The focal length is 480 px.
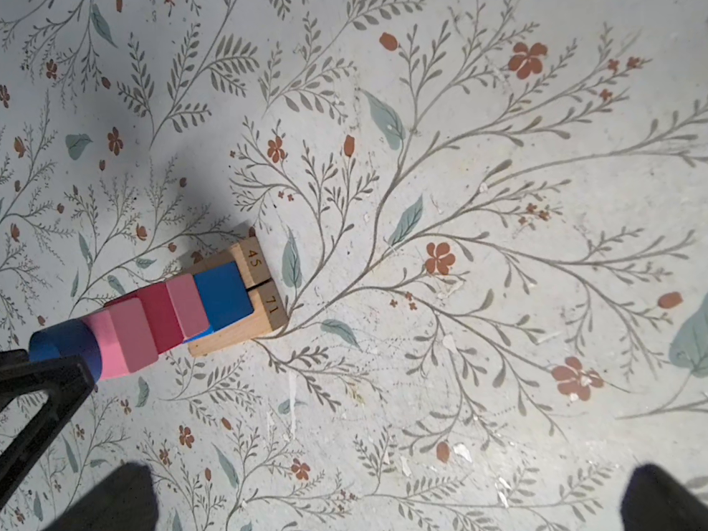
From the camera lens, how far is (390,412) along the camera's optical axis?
26.4 centimetres

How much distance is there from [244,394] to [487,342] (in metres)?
0.17

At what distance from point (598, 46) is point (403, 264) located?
0.12 meters

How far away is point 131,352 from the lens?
0.732ft

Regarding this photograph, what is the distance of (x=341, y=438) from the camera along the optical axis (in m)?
0.29

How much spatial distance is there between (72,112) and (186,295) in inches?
7.84

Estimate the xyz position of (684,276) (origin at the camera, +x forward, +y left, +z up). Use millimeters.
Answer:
(172, -124, -4)

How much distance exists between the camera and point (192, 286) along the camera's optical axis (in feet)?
0.83

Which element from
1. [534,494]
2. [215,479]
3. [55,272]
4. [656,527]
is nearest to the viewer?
[656,527]

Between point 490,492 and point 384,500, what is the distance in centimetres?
6.5

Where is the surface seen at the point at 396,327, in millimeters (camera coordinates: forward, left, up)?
(249, -22, -29)

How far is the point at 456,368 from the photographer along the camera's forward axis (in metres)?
0.24

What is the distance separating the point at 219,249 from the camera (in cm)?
30.7

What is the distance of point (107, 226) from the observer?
0.36 meters

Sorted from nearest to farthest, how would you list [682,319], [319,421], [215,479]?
[682,319], [319,421], [215,479]

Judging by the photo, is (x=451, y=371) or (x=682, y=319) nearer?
(x=682, y=319)

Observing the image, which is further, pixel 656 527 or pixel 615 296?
pixel 615 296

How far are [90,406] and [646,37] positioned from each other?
0.46 m

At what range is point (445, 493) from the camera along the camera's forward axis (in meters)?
0.26

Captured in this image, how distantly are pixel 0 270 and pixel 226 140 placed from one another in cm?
31.8

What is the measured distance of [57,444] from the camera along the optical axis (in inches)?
19.01

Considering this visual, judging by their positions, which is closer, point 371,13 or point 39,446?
point 39,446

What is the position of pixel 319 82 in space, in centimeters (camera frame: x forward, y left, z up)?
(23.8, 1.7, 8.7)
